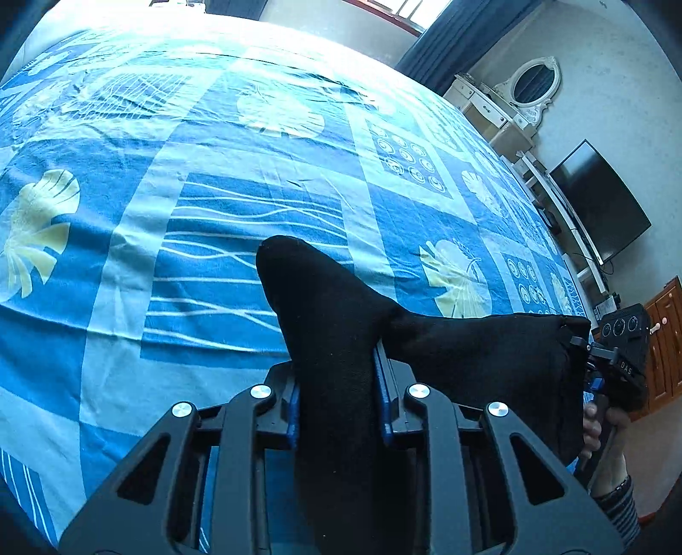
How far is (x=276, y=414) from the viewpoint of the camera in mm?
70

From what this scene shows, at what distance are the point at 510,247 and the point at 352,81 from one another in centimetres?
54.0

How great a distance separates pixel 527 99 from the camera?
172.7 centimetres

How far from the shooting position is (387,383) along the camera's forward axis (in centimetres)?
8.3

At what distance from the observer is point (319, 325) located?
0.349 feet

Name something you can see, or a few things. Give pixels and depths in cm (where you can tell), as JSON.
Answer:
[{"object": "oval mirror", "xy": [534, 84]}, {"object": "black pants", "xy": [307, 290], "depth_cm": 11.6}, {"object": "dark TV", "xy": [597, 201]}, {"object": "blue patterned bed sheet", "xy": [213, 192], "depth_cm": 18.7}]

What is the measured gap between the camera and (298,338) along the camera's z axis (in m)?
0.105

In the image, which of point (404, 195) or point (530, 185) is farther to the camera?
point (530, 185)

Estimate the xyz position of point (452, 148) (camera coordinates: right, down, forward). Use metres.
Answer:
(0.294, -0.332, 0.584)

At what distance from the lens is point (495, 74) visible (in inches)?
78.48

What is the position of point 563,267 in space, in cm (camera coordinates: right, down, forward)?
(75.2, -2.7, 64.9)

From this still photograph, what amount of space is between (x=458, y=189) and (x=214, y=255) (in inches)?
17.02

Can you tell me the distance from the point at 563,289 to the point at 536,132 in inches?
88.71

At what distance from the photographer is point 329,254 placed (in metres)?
0.207

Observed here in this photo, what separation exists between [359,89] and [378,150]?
29.3 cm

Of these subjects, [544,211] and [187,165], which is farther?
[544,211]

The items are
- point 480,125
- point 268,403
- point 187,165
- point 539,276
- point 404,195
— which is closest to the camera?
point 268,403

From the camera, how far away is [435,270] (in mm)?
261
